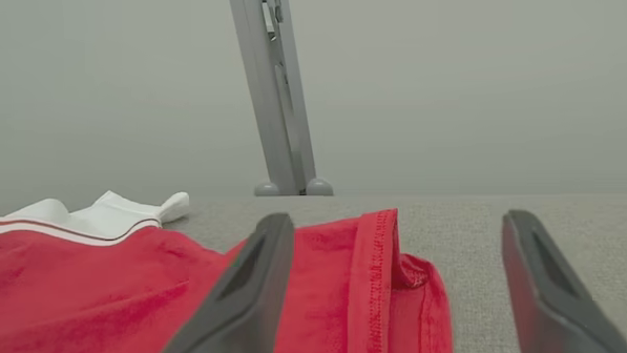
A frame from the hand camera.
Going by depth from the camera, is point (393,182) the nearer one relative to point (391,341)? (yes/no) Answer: no
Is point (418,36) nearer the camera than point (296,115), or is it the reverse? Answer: point (418,36)
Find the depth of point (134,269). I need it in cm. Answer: 36 cm
